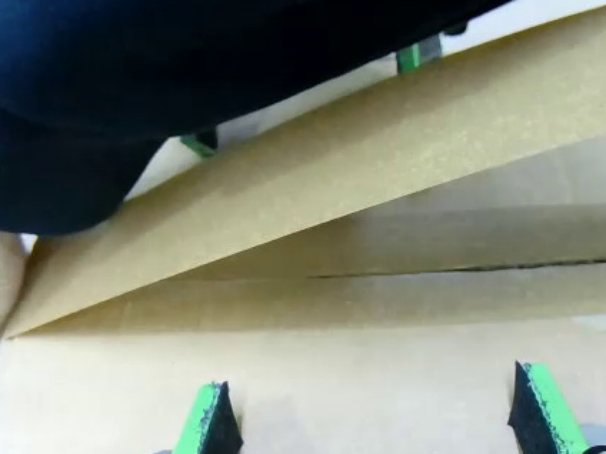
Operator: Along the viewing direction, how far away is pixel (56,439)? Use centimeters. No need to be exact.
Robot: The camera is 16 cm from pixel (56,439).
Operator: Need the farther of pixel (187,371) and pixel (539,440) from the camera.
Robot: Pixel (187,371) is the more distant one.
Operator: Which is the far one, pixel (598,366) or pixel (33,450)?
Robot: Probably pixel (33,450).
Operator: What's the distance to pixel (492,290) from the camera position? Use centimeters. No need to be exact.
Robot: 15 cm.
Operator: Estimate the distance from the camera to pixel (588,337). Use centimeters. No need to be exact.
Robot: Somewhere near 13 cm.
Operator: How far off is pixel (33,450) from pixel (539,440)? Use centimeters. No need to be exact.
Robot: Roughly 16 cm.
Operator: What's the 3D distance pixel (588,337) to pixel (56,439)? Use centimeters. No need to be exact.
Robot: About 17 cm apart.
